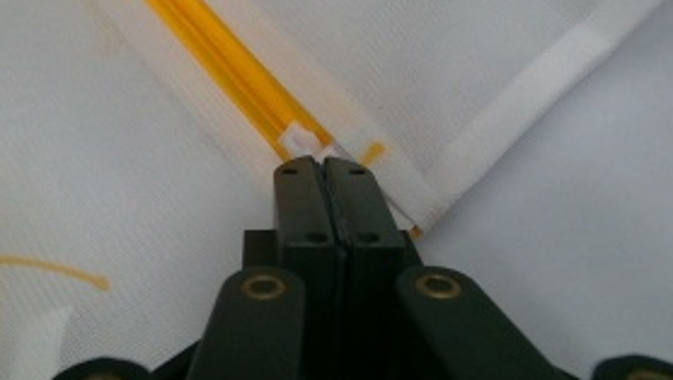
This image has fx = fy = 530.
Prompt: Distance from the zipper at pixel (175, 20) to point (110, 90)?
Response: About 0.026 meters.

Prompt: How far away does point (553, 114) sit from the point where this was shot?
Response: About 0.141 meters.

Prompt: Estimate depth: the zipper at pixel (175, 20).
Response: About 0.134 meters.

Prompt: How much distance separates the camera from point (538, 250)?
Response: About 0.131 meters.

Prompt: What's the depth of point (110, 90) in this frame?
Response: About 0.132 meters.

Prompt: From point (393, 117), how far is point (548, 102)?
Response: About 0.039 meters.

